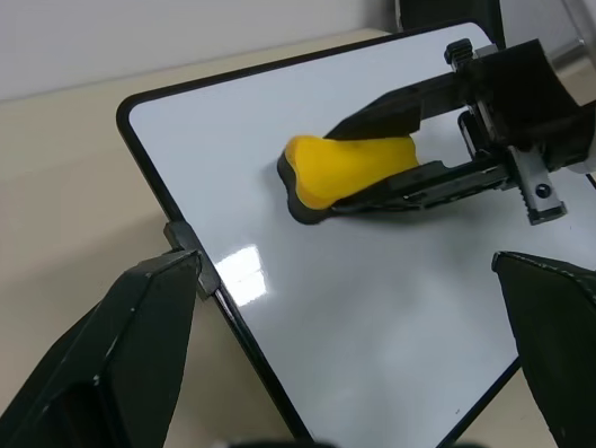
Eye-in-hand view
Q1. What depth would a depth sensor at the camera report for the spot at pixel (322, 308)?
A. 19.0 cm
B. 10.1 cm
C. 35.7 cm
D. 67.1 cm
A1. A.

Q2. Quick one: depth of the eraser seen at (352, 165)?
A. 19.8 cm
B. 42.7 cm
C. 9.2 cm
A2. A.

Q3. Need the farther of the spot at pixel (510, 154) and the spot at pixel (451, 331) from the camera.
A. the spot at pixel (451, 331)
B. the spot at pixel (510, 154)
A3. A.

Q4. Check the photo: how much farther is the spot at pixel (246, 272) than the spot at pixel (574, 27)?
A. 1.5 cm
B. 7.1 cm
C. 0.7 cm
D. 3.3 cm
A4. B.

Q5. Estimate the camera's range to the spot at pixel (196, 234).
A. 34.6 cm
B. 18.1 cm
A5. B.

